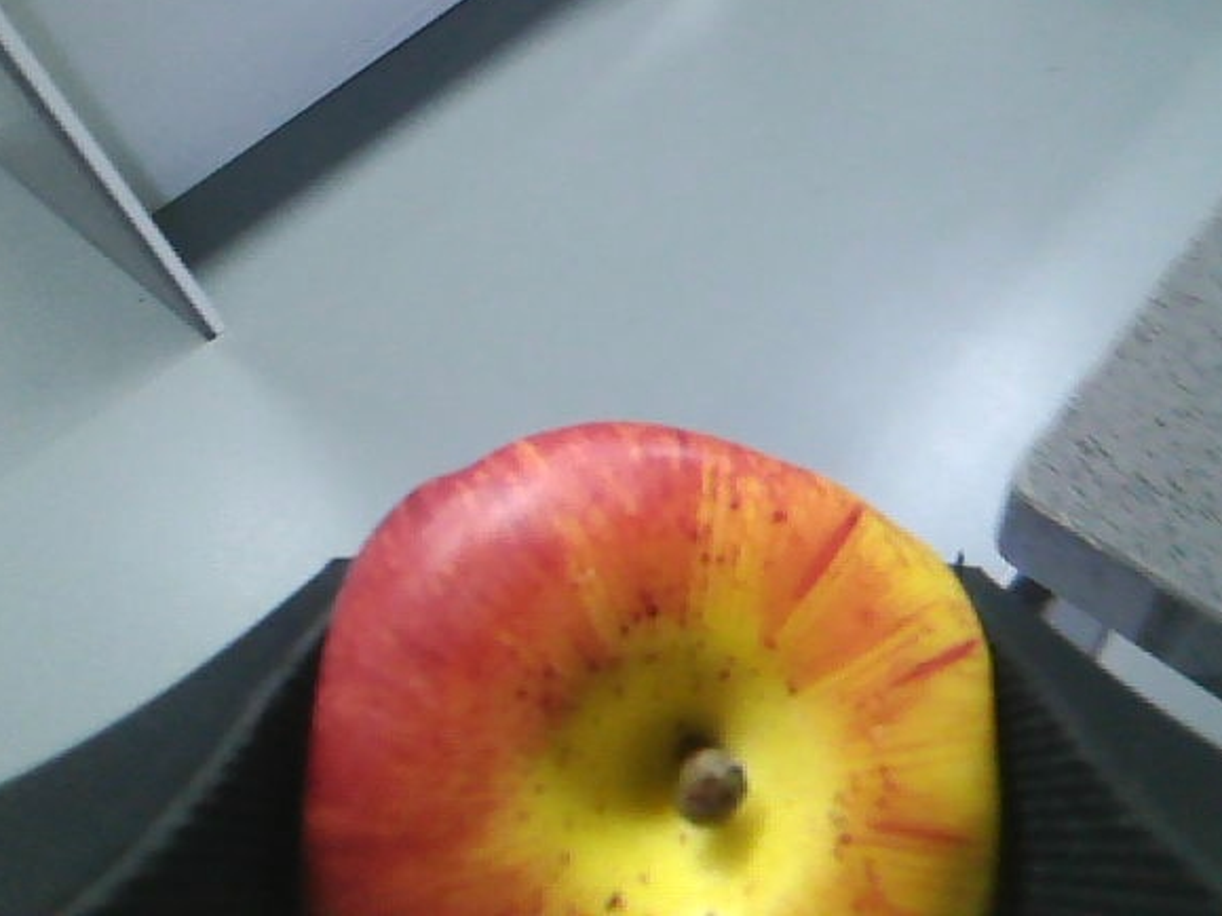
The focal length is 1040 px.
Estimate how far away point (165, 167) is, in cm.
159.9
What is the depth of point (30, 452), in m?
1.425
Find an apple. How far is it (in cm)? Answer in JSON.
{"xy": [642, 674], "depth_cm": 9.1}
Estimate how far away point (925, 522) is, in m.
1.218
